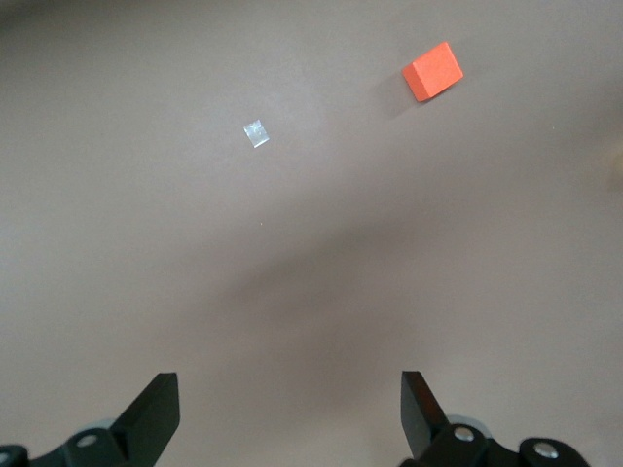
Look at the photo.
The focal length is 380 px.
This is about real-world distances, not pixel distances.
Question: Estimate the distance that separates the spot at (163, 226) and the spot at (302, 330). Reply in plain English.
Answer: ~25.5 centimetres

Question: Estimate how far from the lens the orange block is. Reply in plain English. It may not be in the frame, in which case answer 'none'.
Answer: Estimated at 46.5 centimetres.

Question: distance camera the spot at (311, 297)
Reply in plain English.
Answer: I'd estimate 56.7 centimetres.

